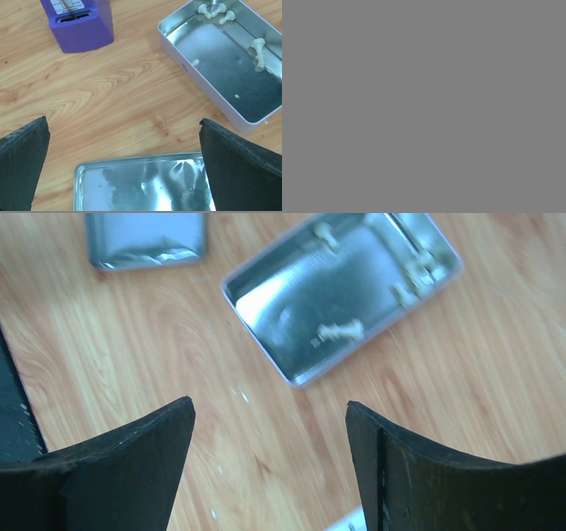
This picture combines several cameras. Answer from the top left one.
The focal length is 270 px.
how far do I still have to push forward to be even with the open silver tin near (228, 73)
about 18 cm
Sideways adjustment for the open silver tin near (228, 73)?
right 15 cm
